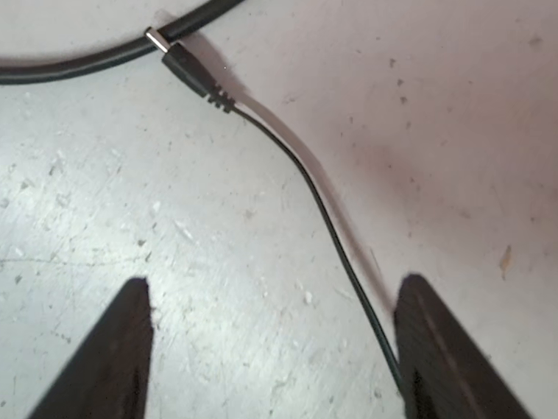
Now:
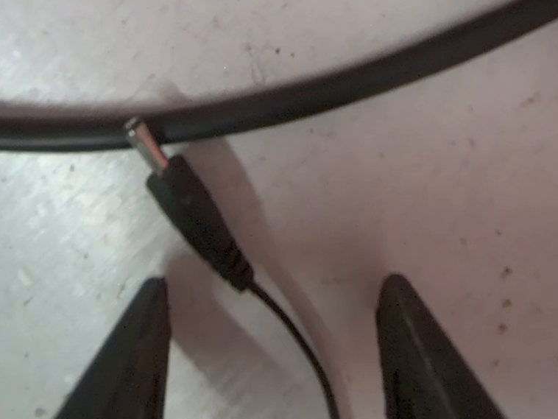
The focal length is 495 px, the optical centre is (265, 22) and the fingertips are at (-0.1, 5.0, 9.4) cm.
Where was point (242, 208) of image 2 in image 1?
[222, 68]
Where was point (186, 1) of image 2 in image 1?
out of view
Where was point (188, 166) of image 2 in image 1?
[184, 49]
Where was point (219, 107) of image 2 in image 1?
[193, 13]
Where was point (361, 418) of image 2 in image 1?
[335, 189]
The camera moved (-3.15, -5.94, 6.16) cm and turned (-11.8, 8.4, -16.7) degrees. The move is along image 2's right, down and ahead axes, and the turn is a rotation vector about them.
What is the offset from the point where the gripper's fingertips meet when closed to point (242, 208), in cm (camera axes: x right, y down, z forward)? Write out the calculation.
Same point in image 1: (222, 68)
Lens distortion: small
Without the rotation = (222, 68) rotated by (11.8, -8.4, 16.7) degrees = (151, -59)
Shift in y = -59 - 208 = -267 px
Pixels from centre = -59 - 22 = -81 px
Depth = (focal length * move down - pixels from centre * move ahead) / shift = (495 * (-5.94) - (-81) * 6.16) / (-267) = (-2940.3 - (-498.96)) / (-267) = -2441.34 / (-267) = 9.1 cm
Right of the camera ~ -0.4 cm
Down from the camera ~ 3.2 cm
From the fingertips = (right, down, depth) - fingertips = (-0.4, 3.2, 9.1) - (-0.1, 5.0, 9.4) = (-0.3, -1.8, -0.3) cm
Between the fingers? maybe
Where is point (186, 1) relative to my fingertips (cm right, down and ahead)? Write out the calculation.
Same point in image 1: out of view, so can't triangulate
Estimated depth ~ 9.1 cm
Right of the camera = (x - centre x) * depth / focal length = (186 - 265) * 9.1 / 495 = -1.5 cm
Down from the camera = (y - centre y) * depth / focal length = (1 - 22) * 9.1 / 495 = -0.4 cm
From the fingertips = (right, down, depth) - fingertips = (-1.5, -0.4, 9.1) - (-0.1, 5.0, 9.4) = (-1.4, -5.4, -0.3) cm
Between the fingers? no
